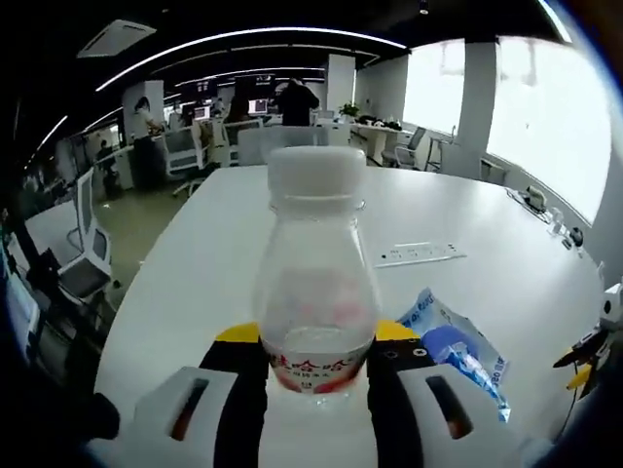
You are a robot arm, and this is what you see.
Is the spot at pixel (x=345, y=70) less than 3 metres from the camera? no
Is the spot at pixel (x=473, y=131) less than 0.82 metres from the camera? no
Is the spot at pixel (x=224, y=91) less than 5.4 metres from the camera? yes
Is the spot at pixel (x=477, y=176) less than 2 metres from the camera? yes
